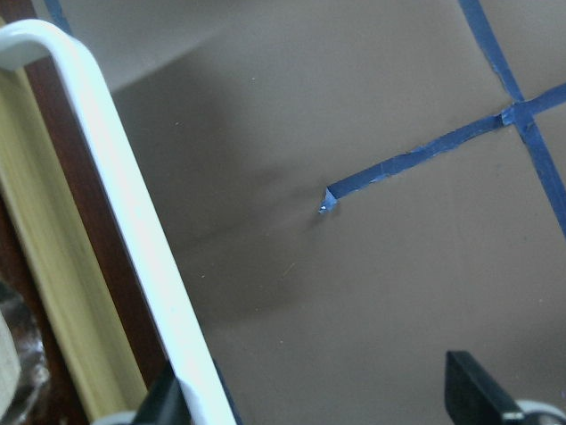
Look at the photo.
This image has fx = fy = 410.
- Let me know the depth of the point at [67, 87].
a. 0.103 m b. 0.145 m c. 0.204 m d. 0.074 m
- b. 0.145 m
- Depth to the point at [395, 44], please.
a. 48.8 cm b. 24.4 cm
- b. 24.4 cm
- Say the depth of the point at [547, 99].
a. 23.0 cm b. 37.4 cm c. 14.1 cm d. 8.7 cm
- a. 23.0 cm
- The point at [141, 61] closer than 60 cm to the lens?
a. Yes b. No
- a. Yes
